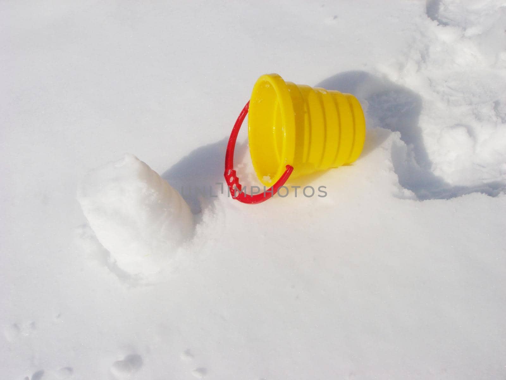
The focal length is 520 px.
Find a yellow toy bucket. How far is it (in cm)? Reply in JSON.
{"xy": [295, 134], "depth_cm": 78.0}
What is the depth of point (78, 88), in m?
1.054
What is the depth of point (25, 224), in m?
0.882
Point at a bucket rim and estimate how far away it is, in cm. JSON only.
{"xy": [285, 126], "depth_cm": 76.3}
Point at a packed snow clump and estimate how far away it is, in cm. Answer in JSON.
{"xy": [135, 214], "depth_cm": 73.4}
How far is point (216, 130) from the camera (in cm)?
94.8
